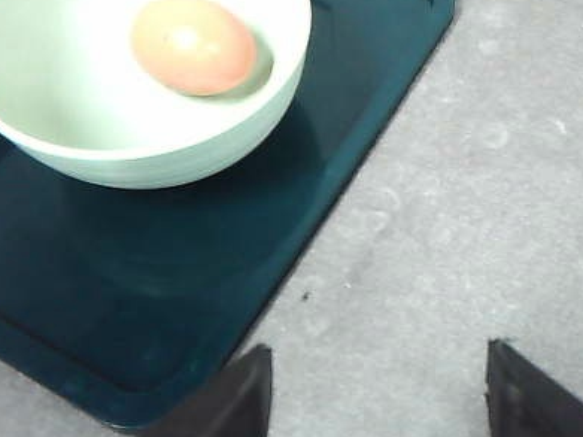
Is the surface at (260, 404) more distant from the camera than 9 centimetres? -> yes
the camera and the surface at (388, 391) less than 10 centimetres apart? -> no
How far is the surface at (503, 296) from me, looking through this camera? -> 26.6 centimetres
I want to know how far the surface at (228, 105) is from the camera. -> 31.2 centimetres
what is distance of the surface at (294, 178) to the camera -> 29.9 centimetres
